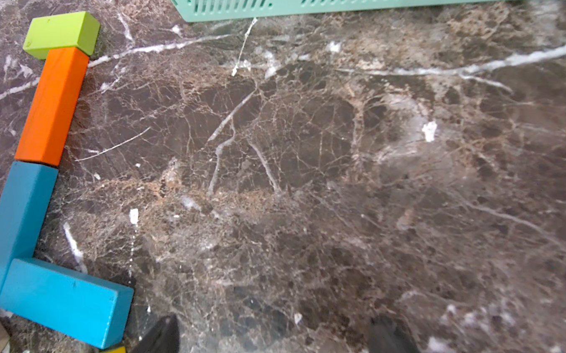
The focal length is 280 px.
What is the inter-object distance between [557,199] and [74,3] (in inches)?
14.80

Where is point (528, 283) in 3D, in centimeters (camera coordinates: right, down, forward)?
(11.2, 4.6, 13.5)

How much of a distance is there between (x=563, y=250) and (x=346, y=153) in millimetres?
106

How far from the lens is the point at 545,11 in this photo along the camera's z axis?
16.0 cm

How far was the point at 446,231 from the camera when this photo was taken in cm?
14.6

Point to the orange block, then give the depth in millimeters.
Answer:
[51, 105], 205 millimeters

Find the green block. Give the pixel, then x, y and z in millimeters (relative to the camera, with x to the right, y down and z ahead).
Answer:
(61, 34), at (-181, -108, 221)

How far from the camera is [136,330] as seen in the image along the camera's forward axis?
6.64 inches

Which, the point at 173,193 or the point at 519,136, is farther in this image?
the point at 173,193

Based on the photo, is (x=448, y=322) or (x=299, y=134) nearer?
(x=448, y=322)

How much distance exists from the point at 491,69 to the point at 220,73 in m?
0.16

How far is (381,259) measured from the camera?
0.15 m

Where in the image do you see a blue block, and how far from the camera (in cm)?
(20, 216), 18.7 cm

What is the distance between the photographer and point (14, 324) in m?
0.19

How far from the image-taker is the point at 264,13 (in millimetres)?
196

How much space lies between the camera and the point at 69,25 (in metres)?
0.22

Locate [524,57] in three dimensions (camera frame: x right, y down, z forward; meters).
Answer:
(0.130, -0.060, 0.157)

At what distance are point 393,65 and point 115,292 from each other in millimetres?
207

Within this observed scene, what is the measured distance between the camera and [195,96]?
197 mm
